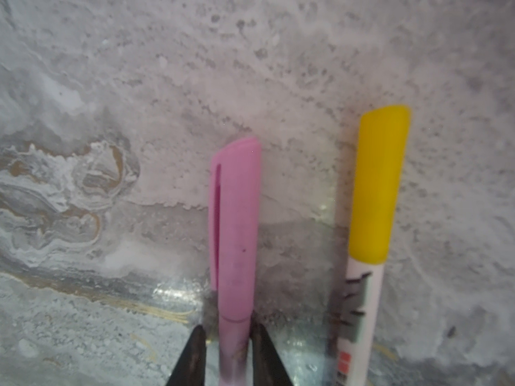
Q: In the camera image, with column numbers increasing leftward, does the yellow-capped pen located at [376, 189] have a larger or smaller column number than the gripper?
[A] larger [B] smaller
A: B
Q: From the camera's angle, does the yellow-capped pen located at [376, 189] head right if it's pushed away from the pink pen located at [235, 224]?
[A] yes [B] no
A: A
